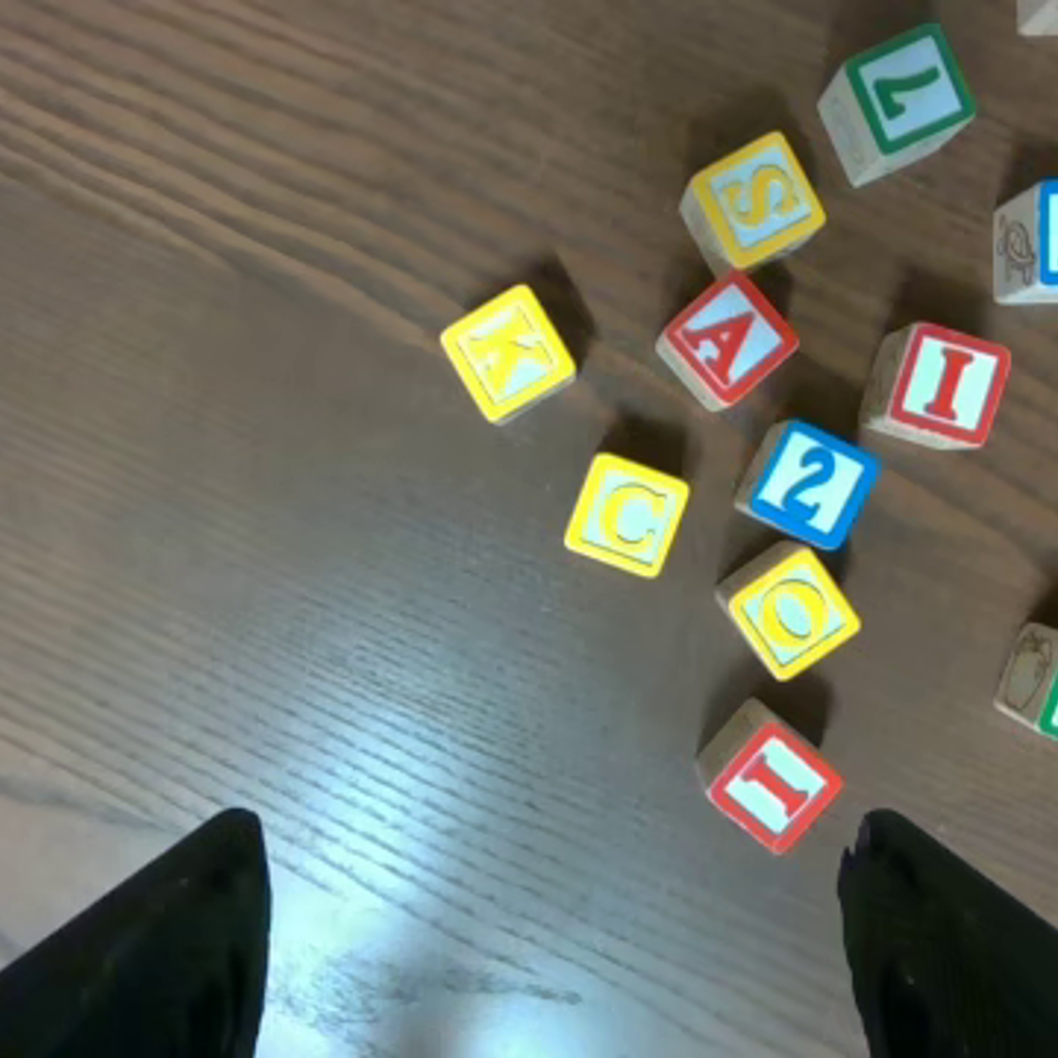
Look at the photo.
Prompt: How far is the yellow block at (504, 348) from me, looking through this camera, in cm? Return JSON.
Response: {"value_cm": 27.6}

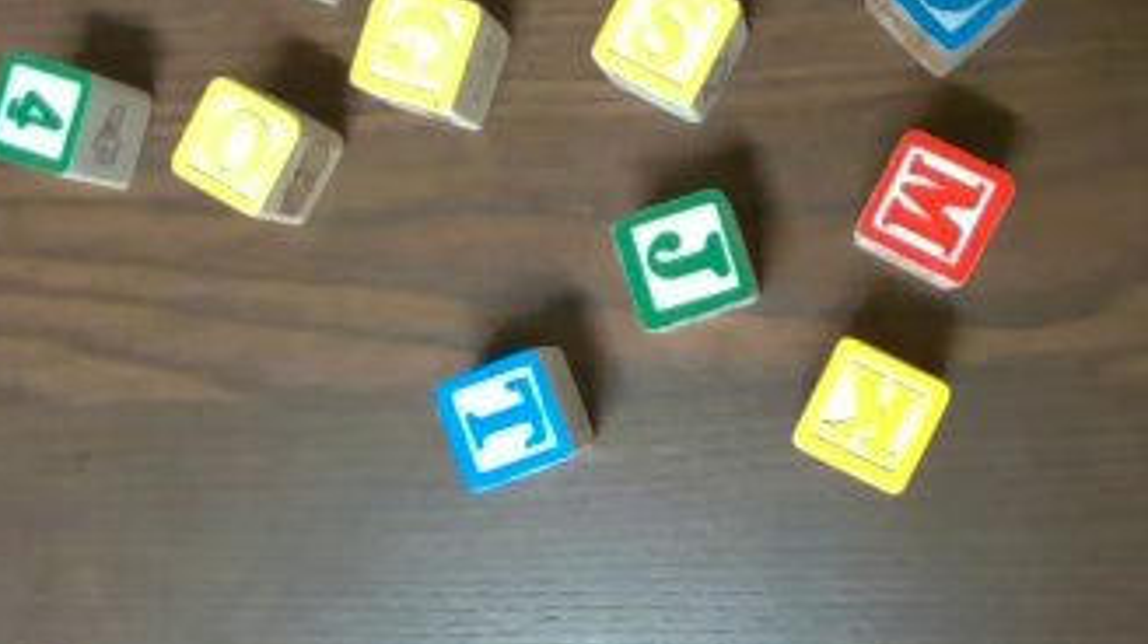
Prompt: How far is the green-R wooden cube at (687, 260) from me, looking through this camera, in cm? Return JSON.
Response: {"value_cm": 28.9}

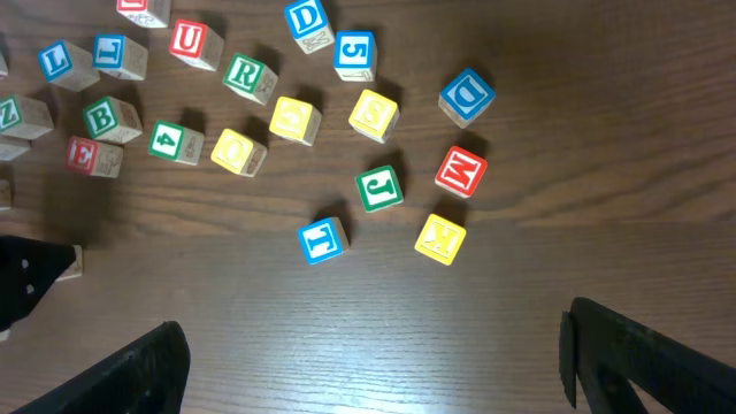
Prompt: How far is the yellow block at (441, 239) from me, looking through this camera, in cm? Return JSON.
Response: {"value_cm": 28.2}

